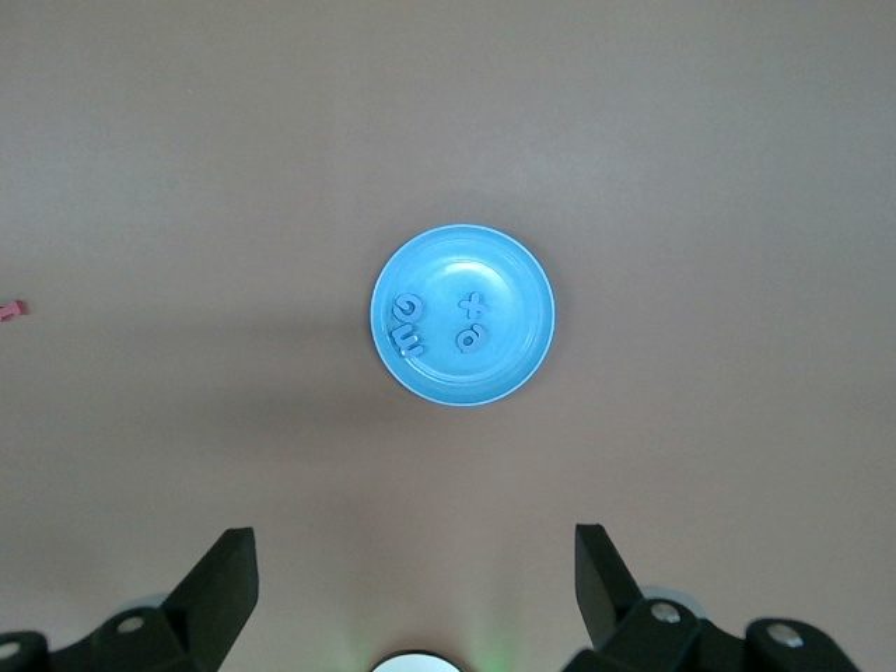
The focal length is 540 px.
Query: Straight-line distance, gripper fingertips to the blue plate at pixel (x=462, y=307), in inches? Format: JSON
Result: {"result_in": 17.6}
